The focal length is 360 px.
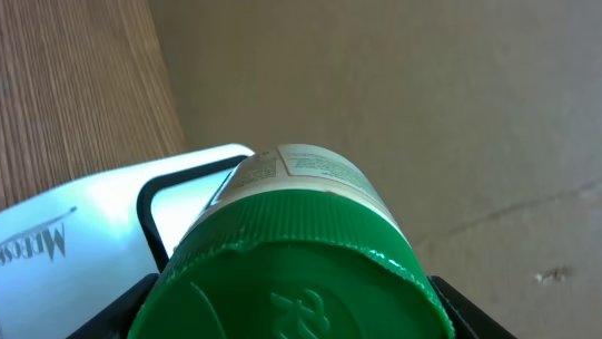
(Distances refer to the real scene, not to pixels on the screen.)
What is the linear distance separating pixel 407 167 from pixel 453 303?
0.200 metres

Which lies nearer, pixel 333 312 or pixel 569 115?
pixel 333 312

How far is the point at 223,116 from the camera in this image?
1.069ft

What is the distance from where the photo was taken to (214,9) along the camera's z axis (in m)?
0.346

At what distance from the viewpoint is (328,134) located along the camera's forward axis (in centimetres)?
28.8

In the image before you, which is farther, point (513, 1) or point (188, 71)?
point (188, 71)

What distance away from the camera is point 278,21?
12.52 inches

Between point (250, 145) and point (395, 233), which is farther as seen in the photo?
point (250, 145)

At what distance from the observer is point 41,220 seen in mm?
138

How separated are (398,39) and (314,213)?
0.246m

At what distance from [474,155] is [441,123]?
1.26 inches

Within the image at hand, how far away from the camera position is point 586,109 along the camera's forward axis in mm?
224

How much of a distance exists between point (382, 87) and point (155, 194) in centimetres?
18.8

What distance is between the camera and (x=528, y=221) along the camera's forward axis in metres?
0.230

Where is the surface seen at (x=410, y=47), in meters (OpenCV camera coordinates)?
(0.083, -0.093, 0.271)

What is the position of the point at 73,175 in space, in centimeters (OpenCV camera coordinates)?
(-12.8, 0.3, 20.3)

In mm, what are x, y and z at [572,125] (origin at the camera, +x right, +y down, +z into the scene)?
(173, -28, 226)

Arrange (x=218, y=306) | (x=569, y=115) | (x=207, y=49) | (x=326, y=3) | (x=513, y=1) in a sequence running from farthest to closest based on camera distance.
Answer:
1. (x=207, y=49)
2. (x=326, y=3)
3. (x=513, y=1)
4. (x=569, y=115)
5. (x=218, y=306)

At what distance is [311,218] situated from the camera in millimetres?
65

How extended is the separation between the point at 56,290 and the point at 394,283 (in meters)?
0.136

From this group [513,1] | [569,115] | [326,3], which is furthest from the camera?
[326,3]

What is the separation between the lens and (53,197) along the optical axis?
138 millimetres

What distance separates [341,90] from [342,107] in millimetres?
14
